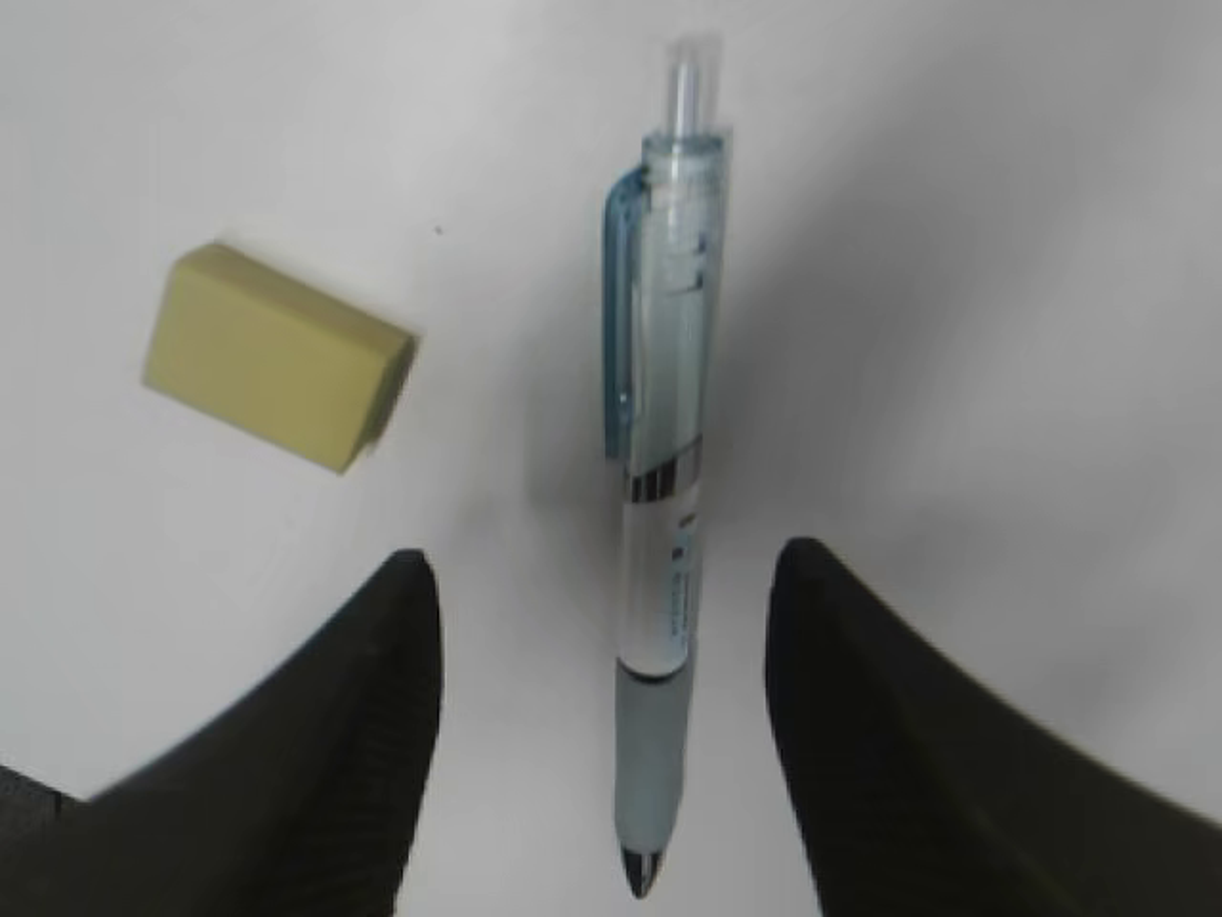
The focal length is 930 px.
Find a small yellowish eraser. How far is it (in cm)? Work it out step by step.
Location: (252, 348)
Edges: (242, 427), (306, 286)
Size in pixels = √((306 - 242)² + (427 - 286)²) = 155 px
Actual size ≈ 2.1 cm
Depth = focal length × actual size / size in pixels = 930 × 2.1 / 155 = 12.6 cm
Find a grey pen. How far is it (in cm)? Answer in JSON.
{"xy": [663, 224], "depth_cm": 11.5}
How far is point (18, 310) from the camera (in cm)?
14.0
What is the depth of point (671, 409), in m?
0.125
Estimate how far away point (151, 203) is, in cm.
13.0
